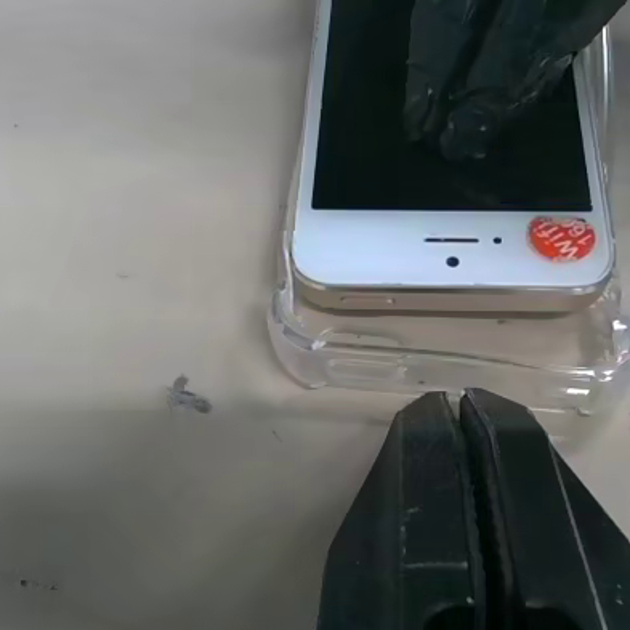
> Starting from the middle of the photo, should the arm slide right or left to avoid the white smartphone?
Left
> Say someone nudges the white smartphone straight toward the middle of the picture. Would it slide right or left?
Left
